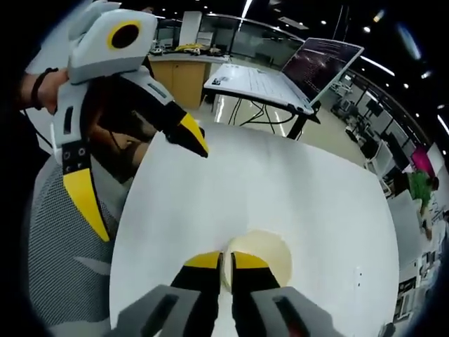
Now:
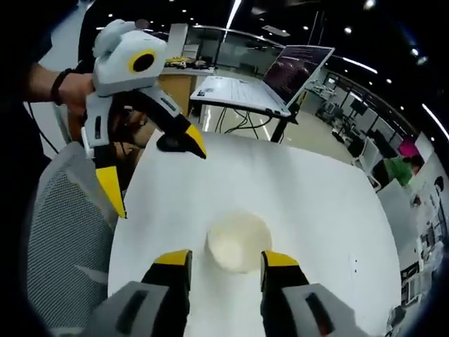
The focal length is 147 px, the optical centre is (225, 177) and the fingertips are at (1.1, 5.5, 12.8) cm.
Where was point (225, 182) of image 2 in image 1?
[237, 180]
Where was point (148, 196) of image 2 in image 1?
[151, 195]
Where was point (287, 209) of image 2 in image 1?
[301, 214]
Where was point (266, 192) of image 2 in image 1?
[281, 194]
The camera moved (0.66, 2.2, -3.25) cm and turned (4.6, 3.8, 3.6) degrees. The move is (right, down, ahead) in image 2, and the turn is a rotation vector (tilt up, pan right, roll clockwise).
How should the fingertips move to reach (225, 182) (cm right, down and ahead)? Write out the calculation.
Match in image 1: (237, 180)
Lens distortion: small
Corrected for the turn = (237, 180) rotated by (-4.6, -3.8, -3.6) degrees = (228, 191)
Shift in y = 191 - 182 = 9 px, too small to triangulate
Estimated depth ~ 35.2 cm
Right of the camera = (x - centre x) * depth / focal length = (225 - 225) * 35.2 / 147 = 0.0 cm
Down from the camera = (y - centre y) * depth / focal length = (182 - 177) * 35.2 / 147 = 1.2 cm
Offset = (right, down, depth) - fingertips = (0.0, 1.2, 35.2) - (1.1, 5.5, 12.8) = (-1.1, -4.3, 22.4) cm
Between the fingers? no
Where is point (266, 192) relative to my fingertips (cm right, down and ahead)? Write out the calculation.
Match in image 1: (281, 194)
Lens distortion: too large to triangulate
Estimated depth ~ 36.0 cm
Right of the camera ~ 10.4 cm
Down from the camera ~ 3.7 cm
Offset = (right, down, depth) - fingertips = (10.4, 3.7, 36.0) - (1.1, 5.5, 12.8) = (9.3, -1.8, 23.2) cm
Between the fingers? no
